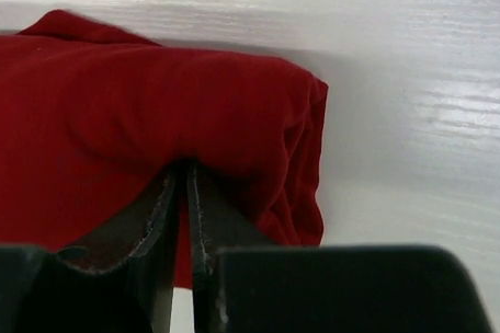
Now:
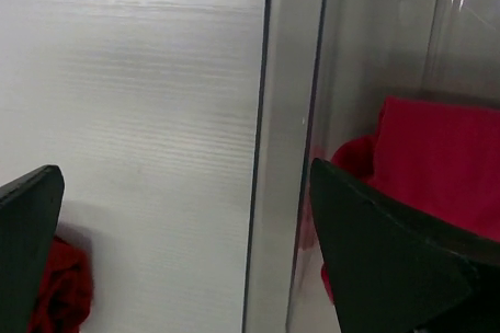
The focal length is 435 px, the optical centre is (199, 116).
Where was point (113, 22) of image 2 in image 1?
out of view
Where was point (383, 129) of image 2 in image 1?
out of view
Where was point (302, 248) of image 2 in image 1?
out of view
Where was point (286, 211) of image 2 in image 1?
out of view
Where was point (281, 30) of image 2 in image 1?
out of view
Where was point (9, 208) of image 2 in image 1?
on the gripper
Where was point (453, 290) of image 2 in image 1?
on the gripper
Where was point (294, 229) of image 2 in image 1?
out of view
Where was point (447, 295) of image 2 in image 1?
on the gripper
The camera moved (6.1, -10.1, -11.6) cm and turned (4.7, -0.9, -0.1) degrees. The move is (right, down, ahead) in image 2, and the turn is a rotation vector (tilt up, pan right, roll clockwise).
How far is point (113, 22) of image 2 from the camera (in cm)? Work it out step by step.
In image 1: out of view, so can't triangulate
Depth ≈ 23.5 cm
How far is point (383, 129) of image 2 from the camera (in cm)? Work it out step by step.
In image 1: out of view, so can't triangulate
Depth ≈ 18.3 cm
